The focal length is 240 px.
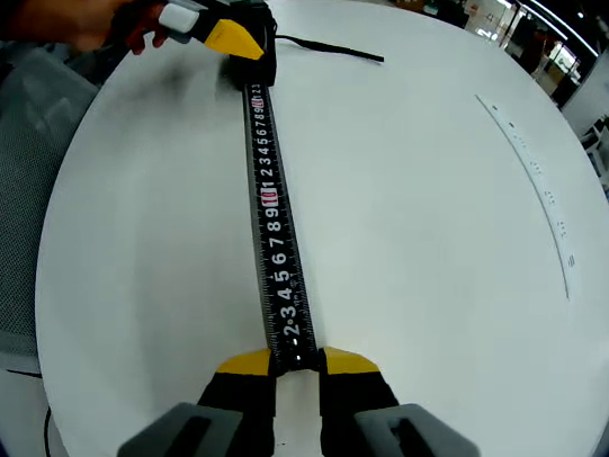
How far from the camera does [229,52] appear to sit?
0.478 feet

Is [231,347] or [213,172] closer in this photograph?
[231,347]

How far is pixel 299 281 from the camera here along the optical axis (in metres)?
0.12

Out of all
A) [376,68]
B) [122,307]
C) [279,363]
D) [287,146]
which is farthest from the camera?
[376,68]

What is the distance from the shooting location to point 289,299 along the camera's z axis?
0.12m

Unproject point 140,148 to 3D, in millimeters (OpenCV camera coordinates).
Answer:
(-151, -76, 173)

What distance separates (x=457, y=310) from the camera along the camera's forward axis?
13.0 cm

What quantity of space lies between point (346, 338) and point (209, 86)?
0.851 feet

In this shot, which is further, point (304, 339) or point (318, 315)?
point (318, 315)

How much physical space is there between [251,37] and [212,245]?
0.17 meters

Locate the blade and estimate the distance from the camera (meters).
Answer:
[268,196], 0.137 meters

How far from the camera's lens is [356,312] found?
0.424ft

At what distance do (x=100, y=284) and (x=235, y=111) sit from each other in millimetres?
181

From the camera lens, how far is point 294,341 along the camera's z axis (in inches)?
4.20

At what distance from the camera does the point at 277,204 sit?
13.6 cm

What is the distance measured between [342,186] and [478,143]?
0.17 m

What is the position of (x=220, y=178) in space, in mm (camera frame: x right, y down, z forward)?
(-60, -36, 160)

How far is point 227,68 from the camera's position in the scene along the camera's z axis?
219 millimetres
